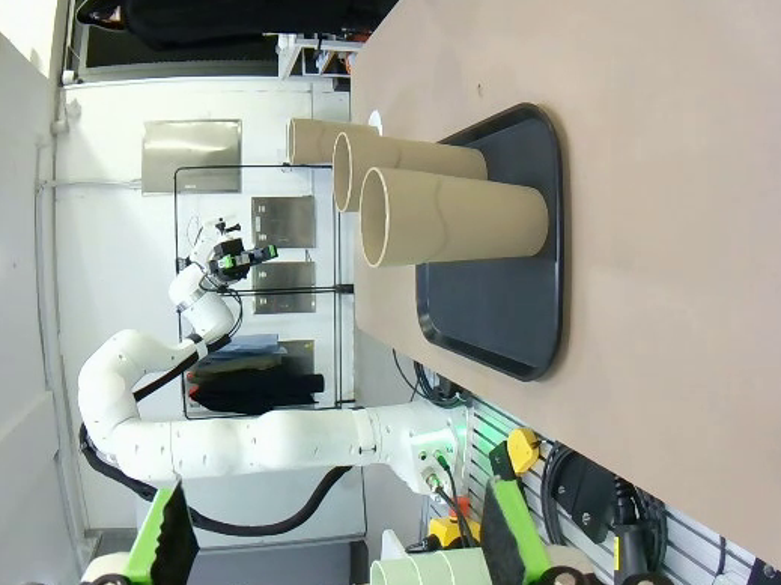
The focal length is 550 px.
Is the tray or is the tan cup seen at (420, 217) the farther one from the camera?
Looks like the tray.

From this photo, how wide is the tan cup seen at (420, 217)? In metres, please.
Close to 0.071 metres.

